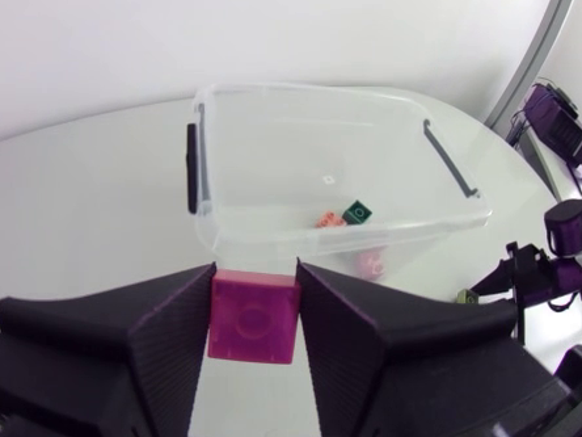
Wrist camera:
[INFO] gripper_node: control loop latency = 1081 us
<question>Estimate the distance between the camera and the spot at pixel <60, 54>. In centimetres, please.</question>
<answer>32.3 centimetres.</answer>
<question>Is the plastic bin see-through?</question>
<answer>Yes, it is.</answer>
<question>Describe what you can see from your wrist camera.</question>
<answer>A magenta block is held between two dark gripper fingers above a white surface. Beyond it is a clear plastic bin with a few small coloured pieces inside. On the right, part of a dark purple robot arm reaches in from the edge.</answer>
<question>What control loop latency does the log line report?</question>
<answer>1081 us</answer>
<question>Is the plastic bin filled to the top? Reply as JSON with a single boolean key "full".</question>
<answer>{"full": false}</answer>
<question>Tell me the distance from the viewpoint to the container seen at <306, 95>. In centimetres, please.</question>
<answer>30.1 centimetres.</answer>
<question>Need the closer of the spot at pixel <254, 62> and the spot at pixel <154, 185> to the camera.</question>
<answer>The spot at pixel <154, 185>.</answer>
